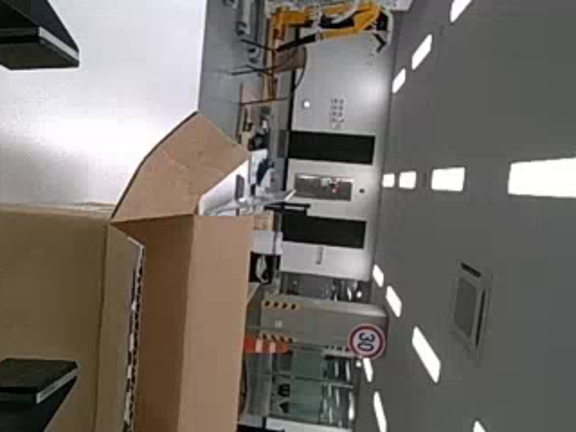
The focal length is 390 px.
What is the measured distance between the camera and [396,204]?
8.411 m

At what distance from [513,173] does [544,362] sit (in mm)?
1549

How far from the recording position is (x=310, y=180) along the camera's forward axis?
1059.8cm

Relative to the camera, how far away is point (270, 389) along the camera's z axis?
419.43 inches

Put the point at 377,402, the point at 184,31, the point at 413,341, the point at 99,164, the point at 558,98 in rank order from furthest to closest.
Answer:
1. the point at 377,402
2. the point at 413,341
3. the point at 558,98
4. the point at 184,31
5. the point at 99,164

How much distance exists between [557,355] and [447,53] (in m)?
4.643

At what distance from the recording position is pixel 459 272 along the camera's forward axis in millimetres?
4457

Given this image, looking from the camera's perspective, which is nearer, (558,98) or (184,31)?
(184,31)

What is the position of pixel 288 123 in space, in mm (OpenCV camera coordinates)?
(8, -2500, 10494)

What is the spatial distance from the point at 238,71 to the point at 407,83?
17.633 feet

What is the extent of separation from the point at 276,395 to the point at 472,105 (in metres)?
9.156

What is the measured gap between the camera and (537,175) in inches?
121.09

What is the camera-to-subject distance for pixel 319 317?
8095 mm

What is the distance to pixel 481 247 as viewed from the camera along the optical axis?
4.073m

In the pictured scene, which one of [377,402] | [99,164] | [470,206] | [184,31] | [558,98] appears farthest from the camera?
[377,402]

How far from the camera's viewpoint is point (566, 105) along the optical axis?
9.579ft

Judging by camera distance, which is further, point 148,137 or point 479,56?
point 479,56

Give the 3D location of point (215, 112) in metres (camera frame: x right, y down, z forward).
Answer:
(-0.700, -0.991, 3.685)

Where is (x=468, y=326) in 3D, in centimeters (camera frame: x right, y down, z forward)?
(187.1, 115.1, 412.5)

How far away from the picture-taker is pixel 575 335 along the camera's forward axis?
8.387ft

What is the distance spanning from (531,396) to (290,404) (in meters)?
8.925

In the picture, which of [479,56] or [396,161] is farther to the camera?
[396,161]

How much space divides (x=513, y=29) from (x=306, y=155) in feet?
22.693
